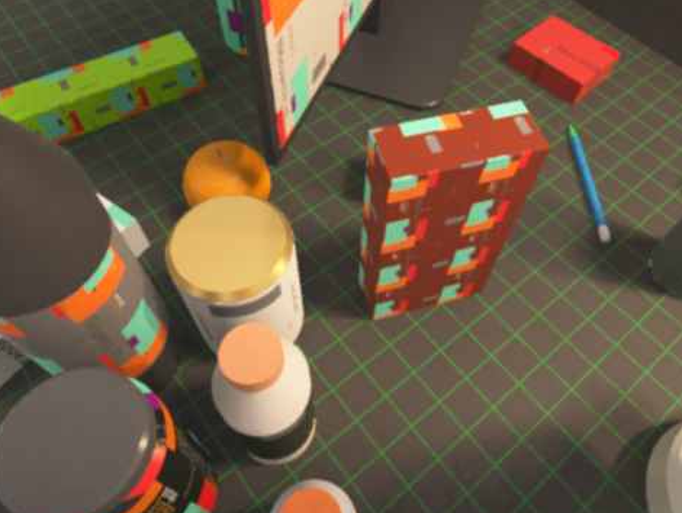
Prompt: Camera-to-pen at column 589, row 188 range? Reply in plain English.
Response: 18.5 inches.

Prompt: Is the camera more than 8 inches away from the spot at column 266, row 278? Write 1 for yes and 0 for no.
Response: 1

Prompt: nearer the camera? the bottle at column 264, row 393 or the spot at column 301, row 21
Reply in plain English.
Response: I'd say the bottle at column 264, row 393.

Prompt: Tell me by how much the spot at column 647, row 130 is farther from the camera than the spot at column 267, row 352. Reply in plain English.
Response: It's 9.9 inches deeper.

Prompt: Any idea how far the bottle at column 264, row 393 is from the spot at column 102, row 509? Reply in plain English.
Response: That's roughly 3.2 inches.

